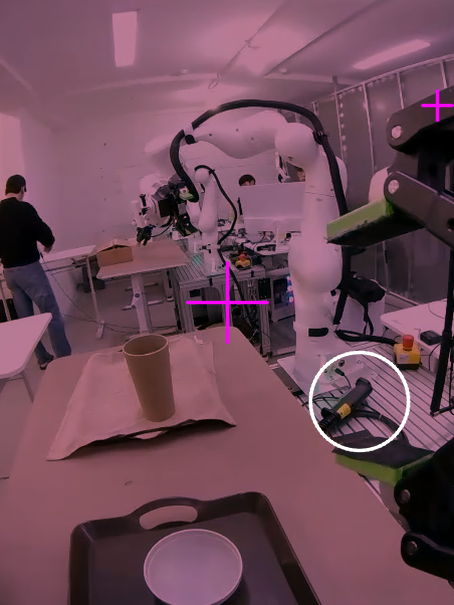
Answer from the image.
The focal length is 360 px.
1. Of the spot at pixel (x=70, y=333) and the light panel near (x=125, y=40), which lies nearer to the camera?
The light panel near (x=125, y=40).
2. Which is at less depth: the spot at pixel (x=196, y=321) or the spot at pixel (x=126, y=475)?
The spot at pixel (x=126, y=475).
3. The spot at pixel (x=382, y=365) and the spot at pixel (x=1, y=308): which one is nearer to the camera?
The spot at pixel (x=382, y=365).
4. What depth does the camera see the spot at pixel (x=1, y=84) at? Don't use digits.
Two hundred eighty-nine centimetres.
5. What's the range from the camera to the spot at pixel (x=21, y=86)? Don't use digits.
Three hundred five centimetres.
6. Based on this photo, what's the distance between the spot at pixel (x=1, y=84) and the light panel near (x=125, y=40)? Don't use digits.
One hundred fifty-three centimetres.
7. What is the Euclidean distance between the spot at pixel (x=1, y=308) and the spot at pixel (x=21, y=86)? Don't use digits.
Two hundred forty-seven centimetres.
